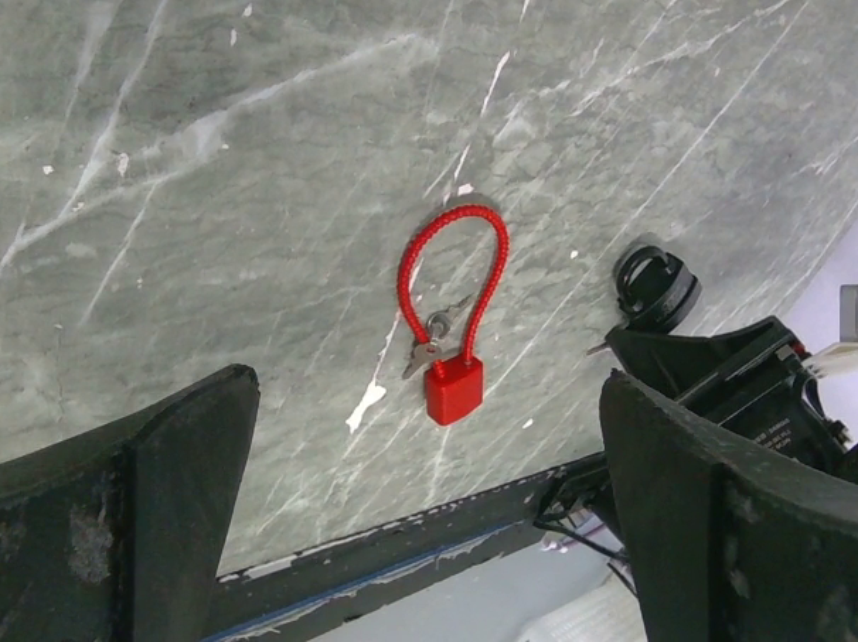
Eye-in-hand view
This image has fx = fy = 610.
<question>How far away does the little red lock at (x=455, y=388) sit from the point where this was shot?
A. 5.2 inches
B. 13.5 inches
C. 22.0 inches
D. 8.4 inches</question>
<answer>B.</answer>
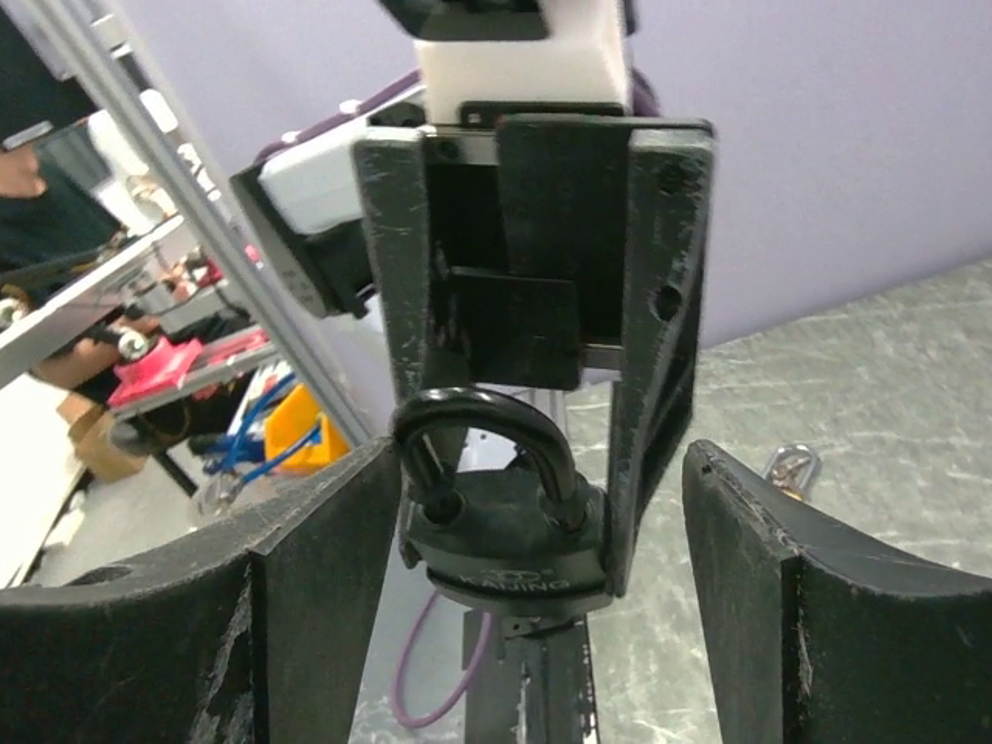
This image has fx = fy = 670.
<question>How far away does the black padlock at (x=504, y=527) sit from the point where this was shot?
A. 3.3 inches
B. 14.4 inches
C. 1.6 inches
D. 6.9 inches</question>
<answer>D.</answer>
